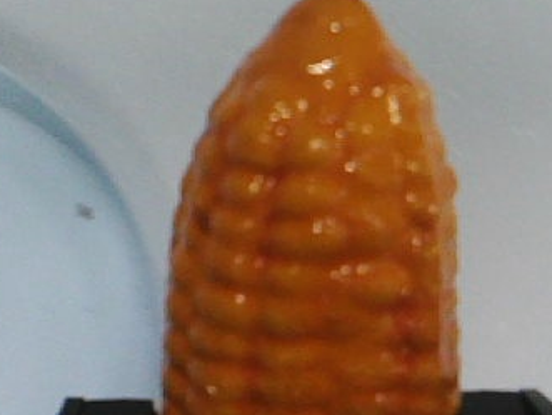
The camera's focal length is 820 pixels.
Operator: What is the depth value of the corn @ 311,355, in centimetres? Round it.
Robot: 9
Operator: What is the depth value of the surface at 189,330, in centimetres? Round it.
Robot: 10
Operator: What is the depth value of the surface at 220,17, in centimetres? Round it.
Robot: 26
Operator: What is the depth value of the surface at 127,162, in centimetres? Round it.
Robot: 26
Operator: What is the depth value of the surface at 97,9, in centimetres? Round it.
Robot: 26
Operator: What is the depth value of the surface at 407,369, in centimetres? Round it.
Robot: 9
